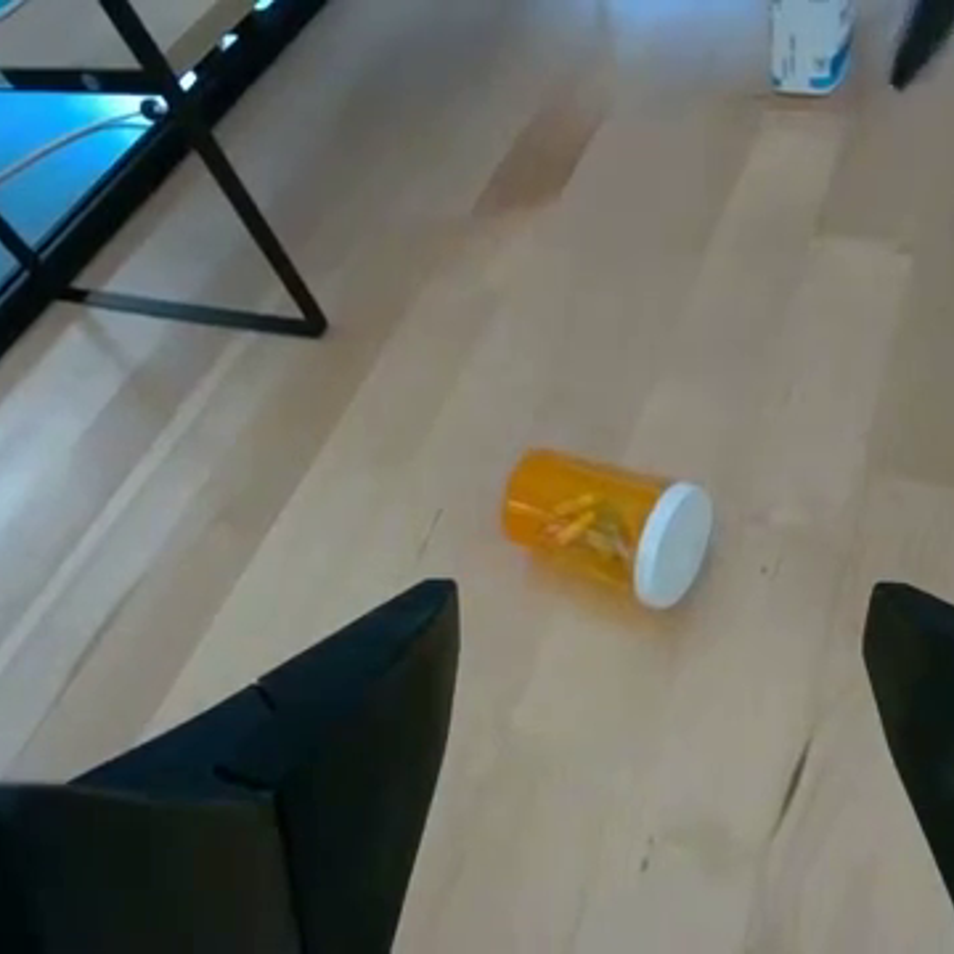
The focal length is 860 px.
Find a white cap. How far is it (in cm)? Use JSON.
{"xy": [685, 515], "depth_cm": 29.8}
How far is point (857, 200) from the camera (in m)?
0.420
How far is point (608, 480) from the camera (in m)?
0.307
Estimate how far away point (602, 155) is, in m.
0.484
